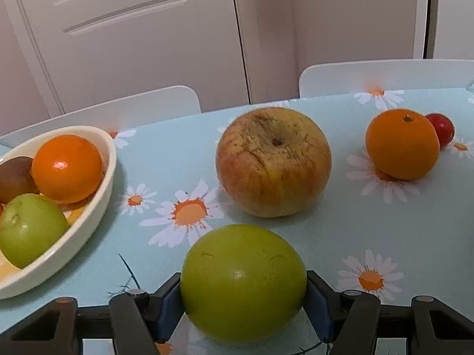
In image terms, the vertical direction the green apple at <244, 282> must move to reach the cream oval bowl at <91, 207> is up.
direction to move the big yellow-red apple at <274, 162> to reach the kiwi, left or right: left
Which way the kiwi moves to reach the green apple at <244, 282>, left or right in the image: right.
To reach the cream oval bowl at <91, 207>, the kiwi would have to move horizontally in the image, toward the right.
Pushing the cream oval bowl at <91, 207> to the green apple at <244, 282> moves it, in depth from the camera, closer
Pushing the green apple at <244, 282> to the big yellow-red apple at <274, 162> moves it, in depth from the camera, farther
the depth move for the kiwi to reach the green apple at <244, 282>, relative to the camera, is closer
